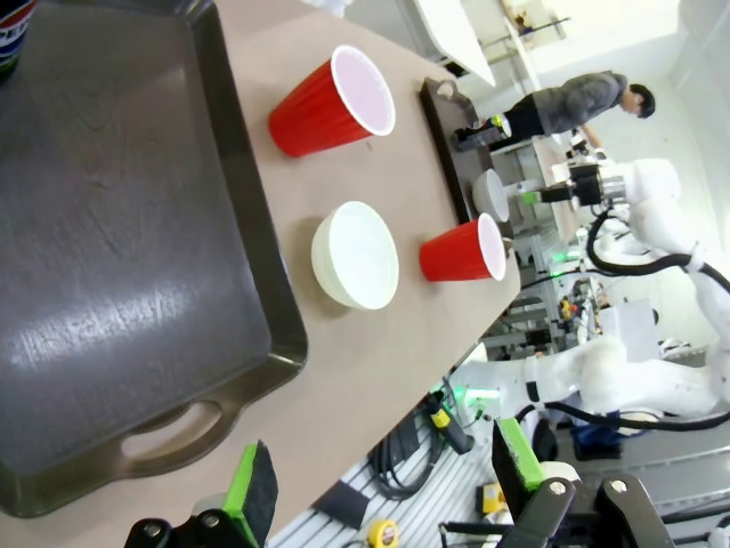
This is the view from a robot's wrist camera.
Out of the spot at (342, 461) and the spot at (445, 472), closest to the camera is the spot at (342, 461).
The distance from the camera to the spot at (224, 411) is 0.299 m.
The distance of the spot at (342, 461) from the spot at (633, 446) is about 4.154 m.
